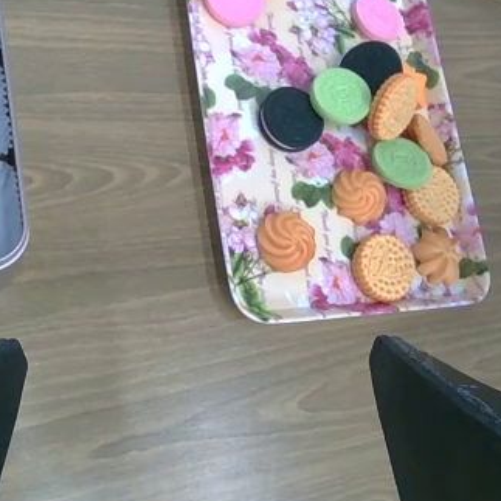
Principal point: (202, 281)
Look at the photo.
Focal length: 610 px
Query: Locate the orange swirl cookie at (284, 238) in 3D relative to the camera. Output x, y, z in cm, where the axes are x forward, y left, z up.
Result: (39.6, -5.4, 2.8)
